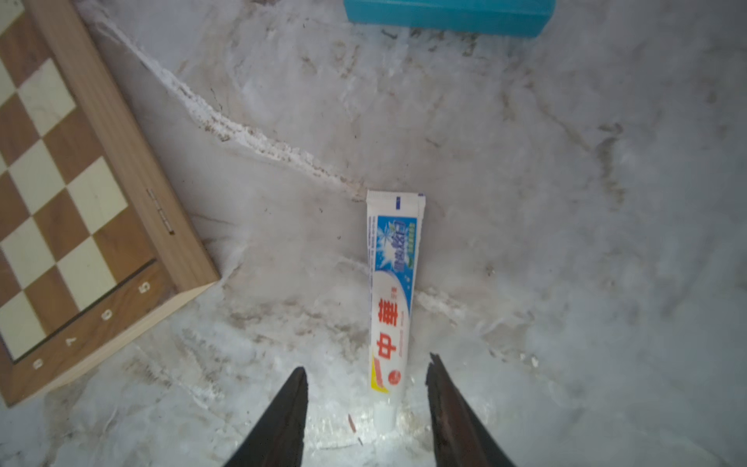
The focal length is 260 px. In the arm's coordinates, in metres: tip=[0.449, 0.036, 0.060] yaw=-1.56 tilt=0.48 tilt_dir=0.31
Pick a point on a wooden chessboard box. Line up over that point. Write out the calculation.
Wooden chessboard box: pixel (73, 201)
Spot straight below the gripper: (378, 350)
Offset right in the image: about -0.143 m
Offset up in the image: about 0.064 m
Image right, in the arm's axes = (cos(yaw), sin(yaw)) = (cos(-1.56), sin(-1.56)) = (0.011, -1.000)
Image up, in the arm's axes = (-sin(yaw), cos(yaw)) = (1.000, 0.011)
Move = offset right * image right + offset up * image up = -0.143 * (0.011, -1.000) + 0.064 * (1.000, 0.011) = (0.062, 0.144) m
Goal = tip + move = (0.449, 0.036) + (0.062, 0.144) = (0.511, 0.180) m
Distance to move = sqrt(0.062^2 + 0.144^2) = 0.157 m
Lined up before the move (within 0.02 m)? 0.157 >= 0.02, so no
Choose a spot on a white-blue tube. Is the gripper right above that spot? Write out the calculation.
White-blue tube: pixel (393, 283)
Spot straight below the gripper: (378, 350)
Offset right in the image: about 0.006 m
Offset up in the image: about 0.029 m
Image right, in the arm's axes = (cos(yaw), sin(yaw)) = (cos(-1.56), sin(-1.56)) = (0.011, -1.000)
Image up, in the arm's axes = (-sin(yaw), cos(yaw)) = (1.000, 0.011)
Move = offset right * image right + offset up * image up = 0.006 * (0.011, -1.000) + 0.029 * (1.000, 0.011) = (0.029, -0.006) m
Goal = tip + move = (0.449, 0.036) + (0.029, -0.006) = (0.478, 0.030) m
Distance to move = sqrt(0.029^2 + (-0.006)^2) = 0.030 m
Lined up (within 0.02 m)? 0.030 >= 0.02, so no
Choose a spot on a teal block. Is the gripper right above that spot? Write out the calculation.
Teal block: pixel (448, 16)
Spot straight below the gripper: (378, 350)
Offset right in the image: about 0.031 m
Offset up in the image: about 0.142 m
Image right, in the arm's axes = (cos(yaw), sin(yaw)) = (cos(-1.56), sin(-1.56)) = (0.011, -1.000)
Image up, in the arm's axes = (-sin(yaw), cos(yaw)) = (1.000, 0.011)
Move = offset right * image right + offset up * image up = 0.031 * (0.011, -1.000) + 0.142 * (1.000, 0.011) = (0.142, -0.029) m
Goal = tip + move = (0.449, 0.036) + (0.142, -0.029) = (0.591, 0.007) m
Distance to move = sqrt(0.142^2 + (-0.029)^2) = 0.145 m
Lined up (within 0.02 m)? 0.145 >= 0.02, so no
